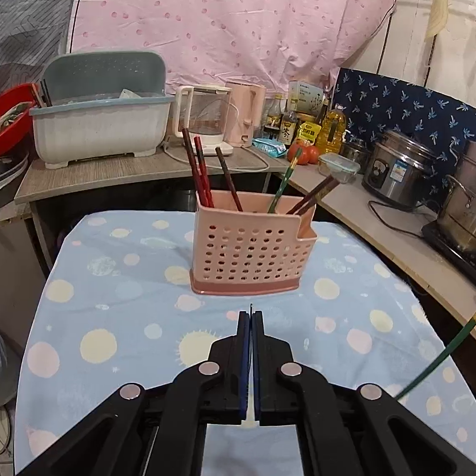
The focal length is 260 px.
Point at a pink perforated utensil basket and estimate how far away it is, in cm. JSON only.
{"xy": [249, 252], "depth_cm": 36.2}
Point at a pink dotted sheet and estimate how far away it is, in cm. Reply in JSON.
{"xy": [270, 35], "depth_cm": 81.0}
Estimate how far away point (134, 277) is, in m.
0.382
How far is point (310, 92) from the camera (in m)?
1.135
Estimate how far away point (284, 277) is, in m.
0.417
